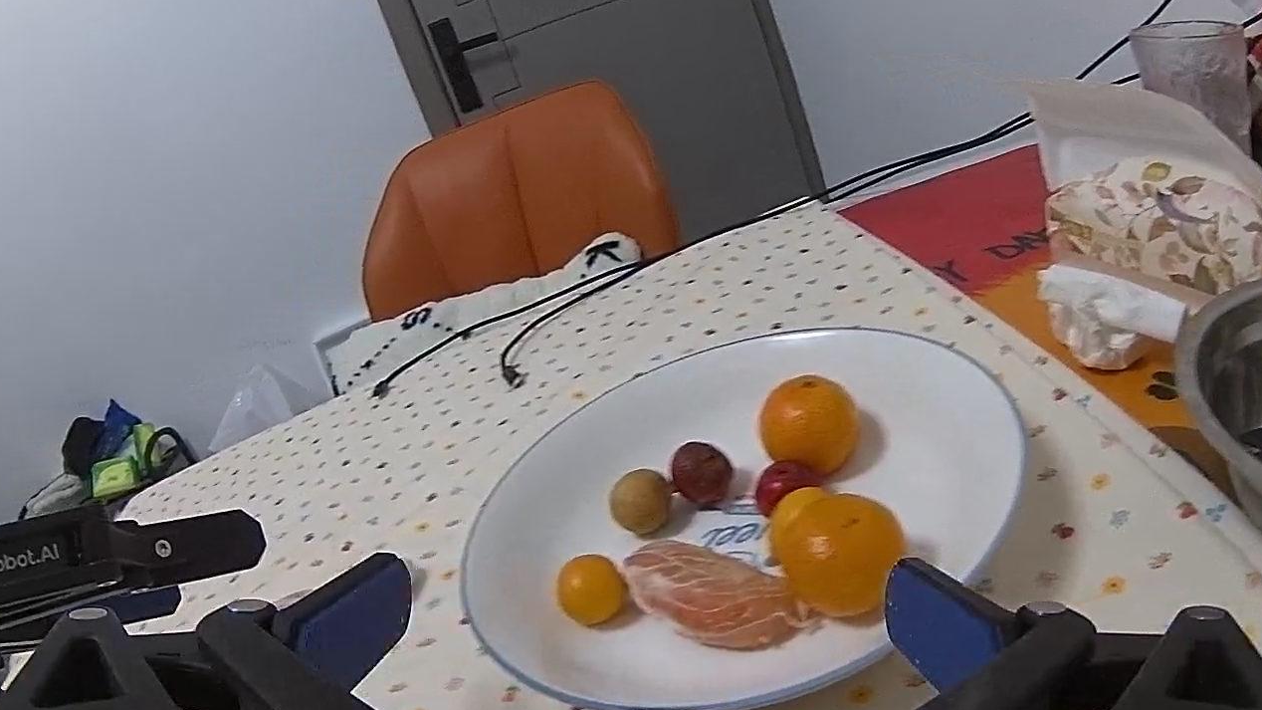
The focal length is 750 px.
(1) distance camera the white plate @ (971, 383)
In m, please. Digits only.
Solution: 0.257
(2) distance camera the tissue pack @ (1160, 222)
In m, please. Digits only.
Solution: 0.284
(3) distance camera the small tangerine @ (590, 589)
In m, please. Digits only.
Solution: 0.251
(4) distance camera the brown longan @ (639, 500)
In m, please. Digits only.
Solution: 0.287
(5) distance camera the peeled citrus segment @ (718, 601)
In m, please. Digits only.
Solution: 0.224
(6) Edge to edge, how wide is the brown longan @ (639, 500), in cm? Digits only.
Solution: 2.6
